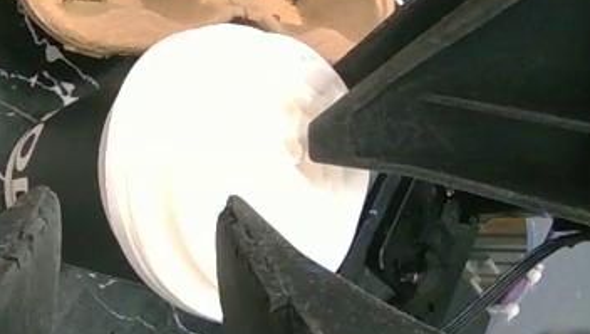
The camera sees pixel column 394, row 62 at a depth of 0.20 meters.
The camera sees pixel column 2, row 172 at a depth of 0.27 meters.
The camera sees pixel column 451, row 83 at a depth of 0.20 meters.
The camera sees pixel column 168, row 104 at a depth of 0.19 meters.
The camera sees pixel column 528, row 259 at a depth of 0.43 meters.
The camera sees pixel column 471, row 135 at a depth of 0.20 meters.
